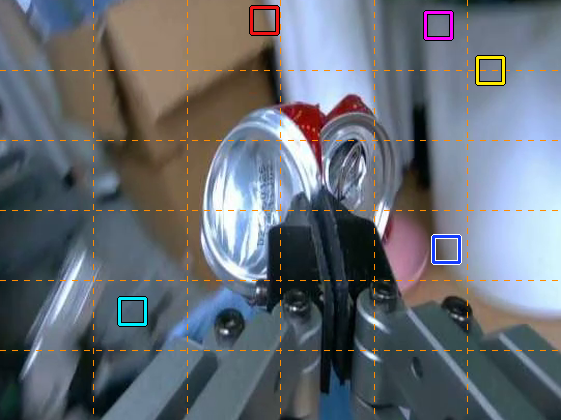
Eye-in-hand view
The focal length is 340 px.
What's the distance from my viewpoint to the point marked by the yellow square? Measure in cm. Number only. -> 48.5
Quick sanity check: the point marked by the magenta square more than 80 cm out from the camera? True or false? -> False
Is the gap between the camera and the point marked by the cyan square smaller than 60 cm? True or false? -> False
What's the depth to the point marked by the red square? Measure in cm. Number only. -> 76.9
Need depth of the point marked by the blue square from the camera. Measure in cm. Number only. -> 72.5
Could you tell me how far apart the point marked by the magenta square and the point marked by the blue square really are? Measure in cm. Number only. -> 35.7
